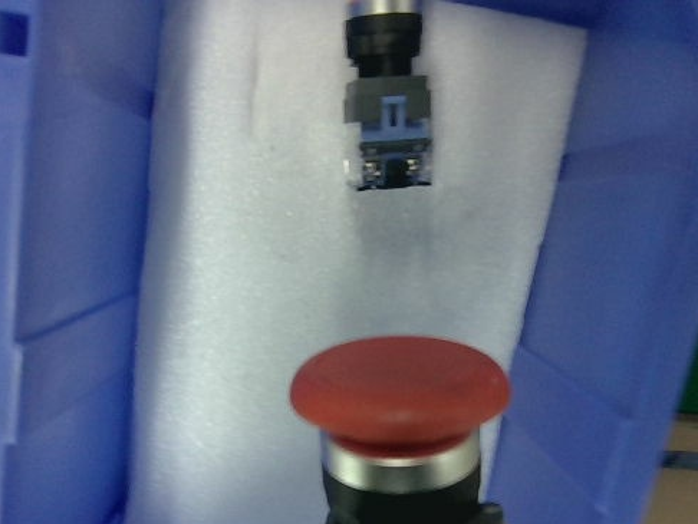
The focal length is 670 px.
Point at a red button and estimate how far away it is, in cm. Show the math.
Position in the image: (381, 391)
Edges: (290, 391), (509, 391)
Apparent size = 509 - 290 = 219 px
Physical size ≈ 4.9 cm
Distance from the camera = focal length · physical size / apparent size = 670 · 4.9 / 219 = 15.0 cm
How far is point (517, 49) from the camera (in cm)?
26.7
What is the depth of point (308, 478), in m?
0.302
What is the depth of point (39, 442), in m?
0.220
